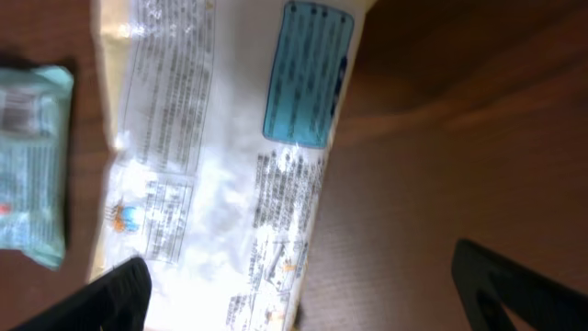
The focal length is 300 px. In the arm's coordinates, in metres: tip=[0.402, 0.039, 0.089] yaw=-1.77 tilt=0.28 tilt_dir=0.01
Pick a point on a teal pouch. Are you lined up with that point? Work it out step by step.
Teal pouch: pixel (35, 90)
Going straight down, the gripper lands at: (301, 197)
Offset right in the picture ≈ -0.152 m
Offset up in the picture ≈ 0.064 m
Picture right, in the arm's axes = (cos(yaw), sin(yaw)) = (cos(-1.77), sin(-1.77)) = (-0.198, -0.980)
Picture up, in the arm's axes = (-sin(yaw), cos(yaw)) = (0.980, -0.198)
Move = offset right × picture right + offset up × picture up = -0.152 × (-0.198, -0.980) + 0.064 × (0.980, -0.198) = (0.093, 0.136) m
Target = tip + move = (0.402, 0.039) + (0.093, 0.136) = (0.495, 0.175) m
Length of the move = √(0.093² + 0.136²) = 0.165 m
Lined up (within 0.02 m)? 0.165 ≥ 0.02, so no
